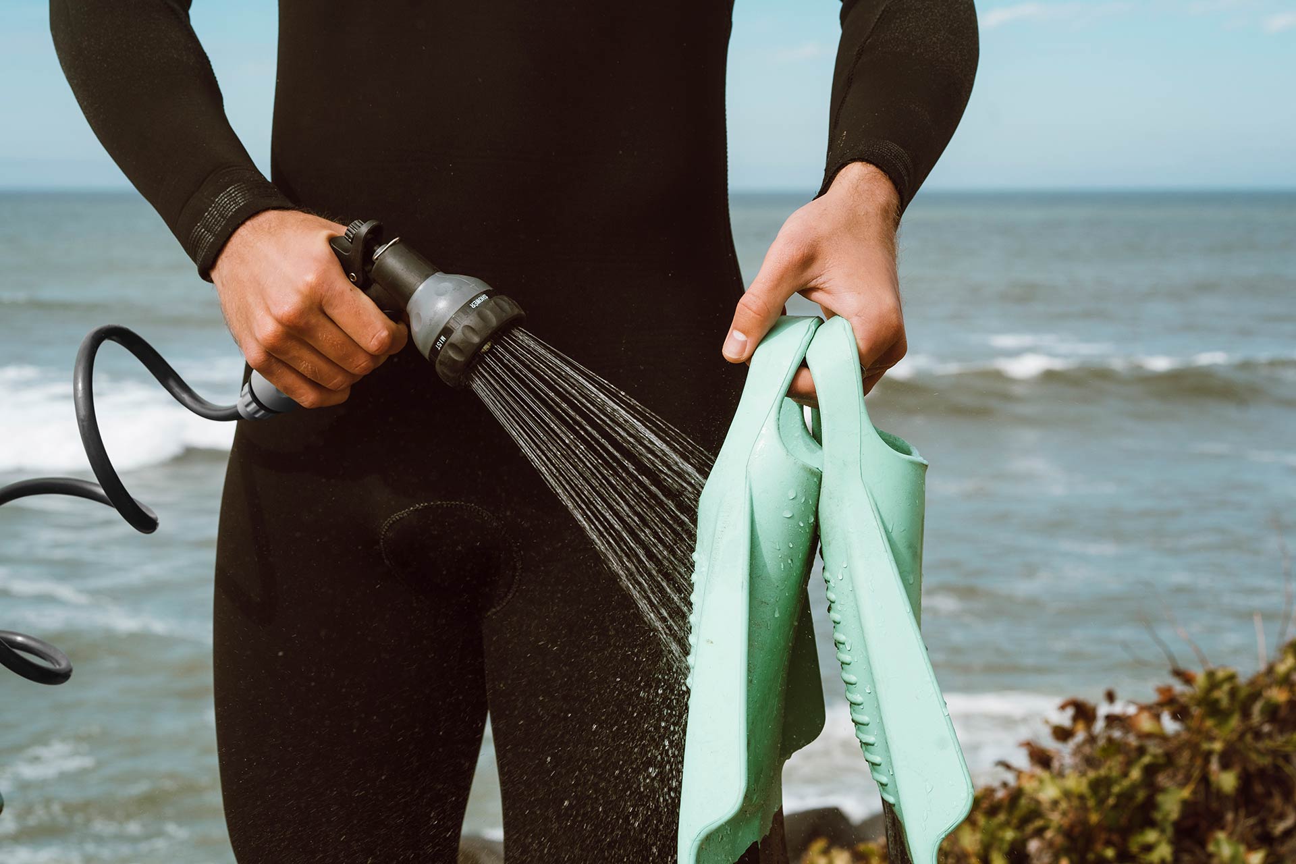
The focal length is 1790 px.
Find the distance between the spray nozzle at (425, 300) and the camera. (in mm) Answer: 1103
